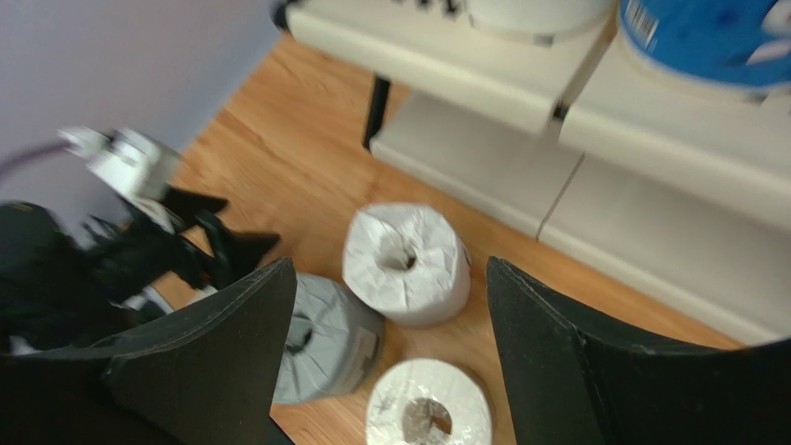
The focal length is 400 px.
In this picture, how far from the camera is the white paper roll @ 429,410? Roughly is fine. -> 14 inches.
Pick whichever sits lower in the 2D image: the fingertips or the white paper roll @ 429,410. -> The white paper roll @ 429,410.
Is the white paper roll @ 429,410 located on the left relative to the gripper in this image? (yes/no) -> No.
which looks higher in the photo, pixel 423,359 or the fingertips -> The fingertips.
